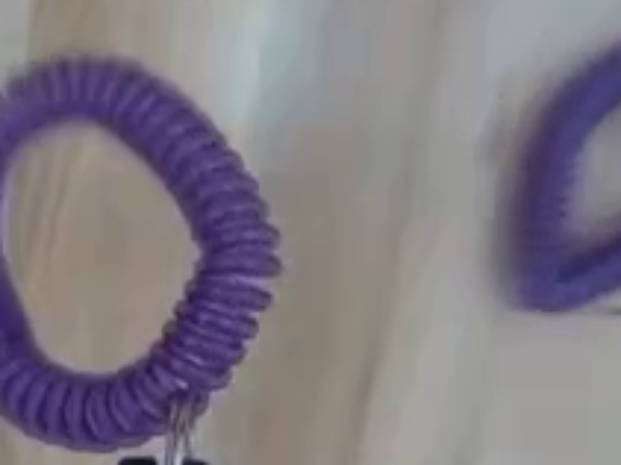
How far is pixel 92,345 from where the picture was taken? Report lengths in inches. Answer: I'd say 7in.
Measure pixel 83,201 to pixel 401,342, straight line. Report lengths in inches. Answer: 3in
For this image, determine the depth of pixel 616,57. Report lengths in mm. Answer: Estimated at 208mm.
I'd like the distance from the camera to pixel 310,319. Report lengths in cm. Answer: I'd say 20cm.
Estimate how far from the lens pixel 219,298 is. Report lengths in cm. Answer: It's roughly 12cm from the lens.
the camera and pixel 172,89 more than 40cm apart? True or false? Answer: false
